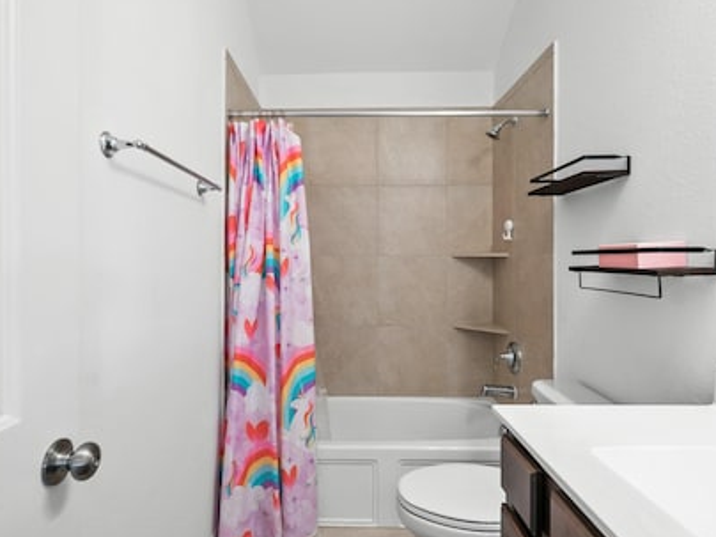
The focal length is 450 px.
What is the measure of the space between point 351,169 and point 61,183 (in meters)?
2.14

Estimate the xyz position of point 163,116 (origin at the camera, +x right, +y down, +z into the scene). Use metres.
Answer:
(-0.54, -0.43, 1.25)

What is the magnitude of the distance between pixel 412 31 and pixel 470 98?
513mm

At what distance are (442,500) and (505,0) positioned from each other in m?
2.26

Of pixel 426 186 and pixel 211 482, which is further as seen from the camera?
pixel 426 186

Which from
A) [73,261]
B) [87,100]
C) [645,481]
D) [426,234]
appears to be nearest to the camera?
[73,261]

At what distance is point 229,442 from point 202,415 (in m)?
0.19

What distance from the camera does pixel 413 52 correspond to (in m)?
2.51

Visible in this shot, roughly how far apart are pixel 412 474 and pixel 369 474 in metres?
0.41

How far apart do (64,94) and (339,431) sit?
7.61 ft

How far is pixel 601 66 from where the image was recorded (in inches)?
57.8

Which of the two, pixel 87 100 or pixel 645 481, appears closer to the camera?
pixel 645 481

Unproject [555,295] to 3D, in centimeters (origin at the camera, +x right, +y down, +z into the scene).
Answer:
(76, 10, 179)

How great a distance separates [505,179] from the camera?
7.82ft

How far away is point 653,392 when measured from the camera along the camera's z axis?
1.21 m

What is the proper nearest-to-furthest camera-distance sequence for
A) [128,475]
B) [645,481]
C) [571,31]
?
[645,481], [128,475], [571,31]

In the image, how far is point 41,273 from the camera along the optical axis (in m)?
0.55

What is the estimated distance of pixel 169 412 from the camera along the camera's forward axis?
1.31 m

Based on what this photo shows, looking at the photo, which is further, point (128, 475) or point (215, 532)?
point (215, 532)

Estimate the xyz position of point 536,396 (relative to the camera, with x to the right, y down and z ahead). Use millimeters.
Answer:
(645, 464, 1676)

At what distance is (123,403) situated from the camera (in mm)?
1051

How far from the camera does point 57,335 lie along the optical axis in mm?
581

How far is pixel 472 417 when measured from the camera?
252 cm
